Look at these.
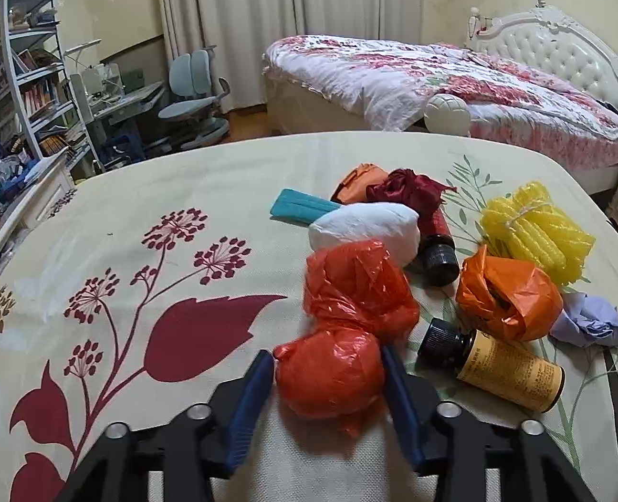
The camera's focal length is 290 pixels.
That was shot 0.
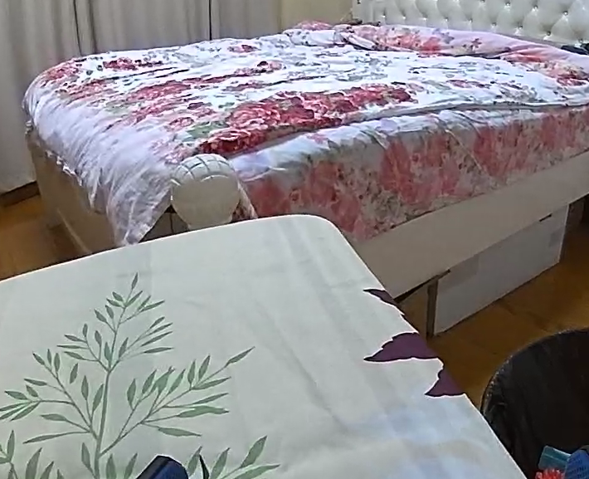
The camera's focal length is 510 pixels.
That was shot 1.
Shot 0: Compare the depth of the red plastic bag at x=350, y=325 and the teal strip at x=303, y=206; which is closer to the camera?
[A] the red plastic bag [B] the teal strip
A
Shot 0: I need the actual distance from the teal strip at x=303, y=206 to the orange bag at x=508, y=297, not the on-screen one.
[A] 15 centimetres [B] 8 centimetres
A
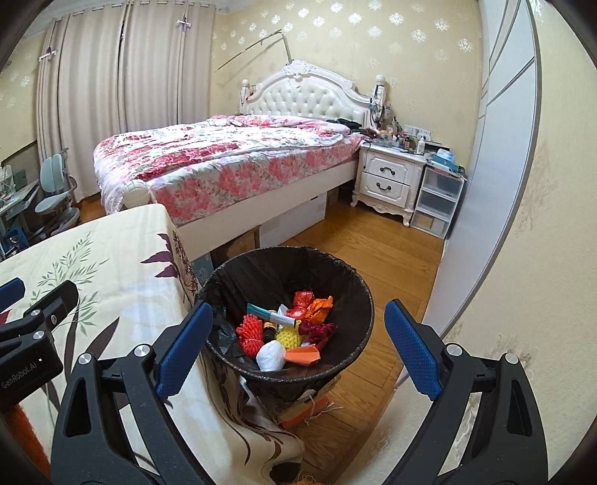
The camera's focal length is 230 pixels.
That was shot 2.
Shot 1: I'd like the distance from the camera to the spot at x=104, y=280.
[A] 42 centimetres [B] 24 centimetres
A
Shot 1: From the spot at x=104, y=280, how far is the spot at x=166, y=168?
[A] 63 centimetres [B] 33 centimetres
B
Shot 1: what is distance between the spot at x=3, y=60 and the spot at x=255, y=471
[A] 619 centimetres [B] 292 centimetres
B
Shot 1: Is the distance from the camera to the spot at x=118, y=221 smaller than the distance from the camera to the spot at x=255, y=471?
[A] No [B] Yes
A
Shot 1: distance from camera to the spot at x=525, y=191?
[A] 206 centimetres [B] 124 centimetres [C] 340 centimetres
B
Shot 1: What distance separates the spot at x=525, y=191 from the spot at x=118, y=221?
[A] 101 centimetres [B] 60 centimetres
A
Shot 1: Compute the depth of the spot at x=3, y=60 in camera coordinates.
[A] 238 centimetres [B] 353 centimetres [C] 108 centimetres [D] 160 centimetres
A
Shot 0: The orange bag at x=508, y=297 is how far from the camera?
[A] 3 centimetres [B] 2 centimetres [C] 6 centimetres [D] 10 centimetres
D
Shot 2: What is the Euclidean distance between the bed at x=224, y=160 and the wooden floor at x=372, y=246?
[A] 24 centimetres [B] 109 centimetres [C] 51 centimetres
B
